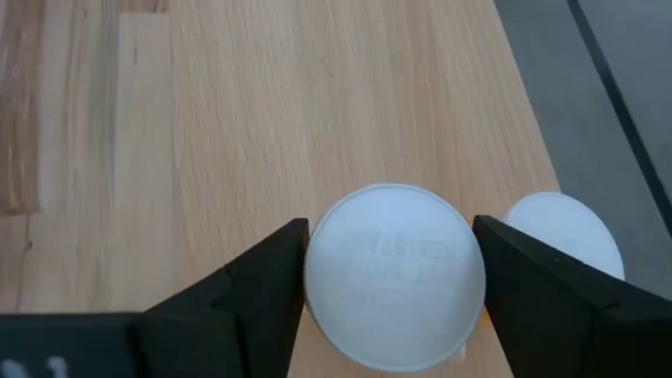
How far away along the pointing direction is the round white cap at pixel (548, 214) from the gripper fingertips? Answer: 14 mm
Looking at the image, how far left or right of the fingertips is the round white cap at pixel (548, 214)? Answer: right: 50 mm
